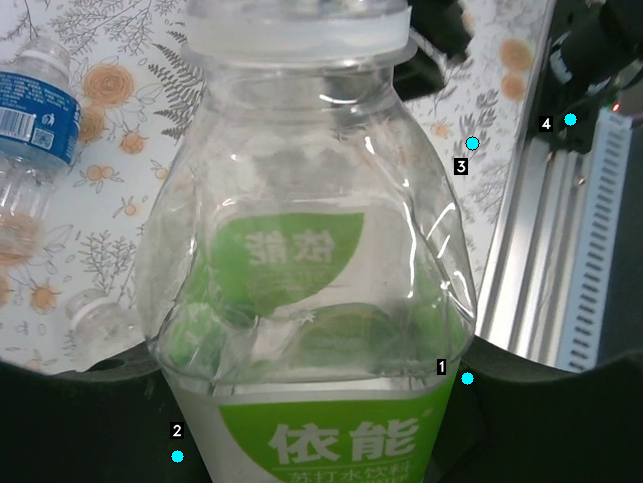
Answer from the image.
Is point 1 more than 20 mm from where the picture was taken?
Yes
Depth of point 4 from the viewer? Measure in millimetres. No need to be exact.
406 mm
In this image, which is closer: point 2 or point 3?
Point 2
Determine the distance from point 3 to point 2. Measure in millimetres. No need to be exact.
396 mm
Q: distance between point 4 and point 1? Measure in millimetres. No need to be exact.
464 mm
